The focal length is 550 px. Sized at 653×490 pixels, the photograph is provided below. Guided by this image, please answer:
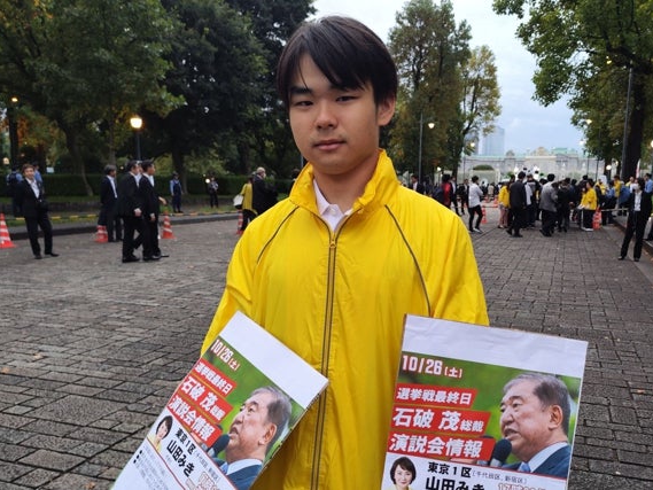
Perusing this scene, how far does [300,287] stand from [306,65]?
0.59 meters

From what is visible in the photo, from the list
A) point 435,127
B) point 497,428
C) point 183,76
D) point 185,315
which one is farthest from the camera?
point 435,127

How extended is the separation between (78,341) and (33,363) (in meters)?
0.67

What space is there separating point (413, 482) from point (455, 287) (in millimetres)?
505

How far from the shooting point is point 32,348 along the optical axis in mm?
5430

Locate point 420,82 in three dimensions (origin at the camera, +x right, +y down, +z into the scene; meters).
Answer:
(7.99, -13.81, 46.25)

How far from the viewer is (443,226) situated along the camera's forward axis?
151 centimetres

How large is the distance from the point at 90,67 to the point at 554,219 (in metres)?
15.4

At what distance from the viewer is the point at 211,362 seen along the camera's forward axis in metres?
1.44

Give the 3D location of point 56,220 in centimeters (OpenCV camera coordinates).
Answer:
(-884, -79, 1869)

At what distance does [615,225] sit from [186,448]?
24.5 m

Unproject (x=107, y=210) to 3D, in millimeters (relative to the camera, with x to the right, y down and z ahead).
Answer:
(-5532, -872, 14324)

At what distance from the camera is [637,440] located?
342 centimetres

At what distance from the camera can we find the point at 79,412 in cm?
394

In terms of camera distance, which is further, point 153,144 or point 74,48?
point 153,144

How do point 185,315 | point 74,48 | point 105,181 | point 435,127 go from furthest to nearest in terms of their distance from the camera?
point 435,127
point 74,48
point 105,181
point 185,315

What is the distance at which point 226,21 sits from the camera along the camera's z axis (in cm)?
3109

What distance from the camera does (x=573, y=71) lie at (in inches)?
803

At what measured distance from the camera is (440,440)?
1.23 m

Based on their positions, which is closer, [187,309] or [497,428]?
[497,428]

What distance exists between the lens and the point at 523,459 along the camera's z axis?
1.18 m

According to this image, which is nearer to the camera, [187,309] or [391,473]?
[391,473]

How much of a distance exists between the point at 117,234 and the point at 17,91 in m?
9.62
